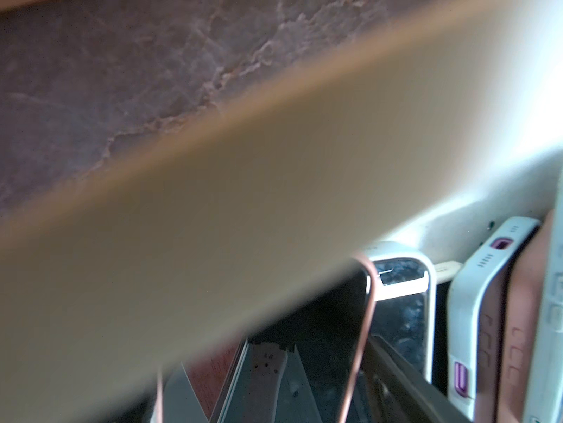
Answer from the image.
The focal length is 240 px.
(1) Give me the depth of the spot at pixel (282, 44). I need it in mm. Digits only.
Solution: 79
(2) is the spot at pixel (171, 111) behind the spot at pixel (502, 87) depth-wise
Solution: No
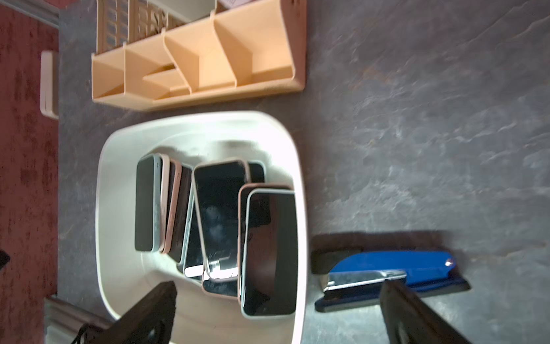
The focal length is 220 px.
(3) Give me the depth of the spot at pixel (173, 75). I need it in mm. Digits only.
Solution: 336
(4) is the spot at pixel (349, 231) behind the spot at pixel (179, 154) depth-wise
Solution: No
